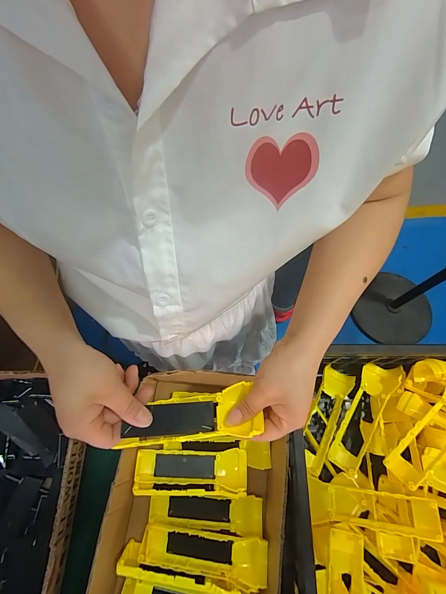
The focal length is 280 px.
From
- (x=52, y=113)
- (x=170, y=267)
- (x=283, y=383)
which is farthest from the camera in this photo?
(x=283, y=383)

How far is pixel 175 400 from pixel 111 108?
0.870 ft

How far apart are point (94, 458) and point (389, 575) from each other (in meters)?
0.454

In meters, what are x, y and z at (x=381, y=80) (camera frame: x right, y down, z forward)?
(0.093, -0.126, 0.162)

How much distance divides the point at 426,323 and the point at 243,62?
1416 mm

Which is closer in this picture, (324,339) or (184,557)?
(324,339)

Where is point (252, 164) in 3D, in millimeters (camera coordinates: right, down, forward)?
(20, -89, 187)

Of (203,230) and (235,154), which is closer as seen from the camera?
(235,154)

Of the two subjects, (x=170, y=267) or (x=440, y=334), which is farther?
(x=440, y=334)

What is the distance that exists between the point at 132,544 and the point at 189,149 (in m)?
0.517

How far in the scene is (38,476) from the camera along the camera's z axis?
1.406ft

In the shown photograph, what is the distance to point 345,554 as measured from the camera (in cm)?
36.2

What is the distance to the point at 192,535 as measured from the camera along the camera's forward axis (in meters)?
0.382

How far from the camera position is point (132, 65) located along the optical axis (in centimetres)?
14.8

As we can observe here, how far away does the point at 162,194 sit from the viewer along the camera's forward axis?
7.65 inches

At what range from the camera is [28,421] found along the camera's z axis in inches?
17.14

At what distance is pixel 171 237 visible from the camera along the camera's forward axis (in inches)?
8.51

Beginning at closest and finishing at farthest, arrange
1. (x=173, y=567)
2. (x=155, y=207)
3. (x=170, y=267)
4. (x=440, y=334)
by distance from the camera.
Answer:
(x=155, y=207)
(x=170, y=267)
(x=173, y=567)
(x=440, y=334)

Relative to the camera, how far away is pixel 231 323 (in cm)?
40.7

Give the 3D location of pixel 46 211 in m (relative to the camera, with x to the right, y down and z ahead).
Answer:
(-0.132, -0.064, 0.208)

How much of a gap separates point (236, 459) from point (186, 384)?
0.137 metres

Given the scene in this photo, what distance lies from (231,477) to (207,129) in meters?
0.443

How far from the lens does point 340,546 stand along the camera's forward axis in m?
0.368
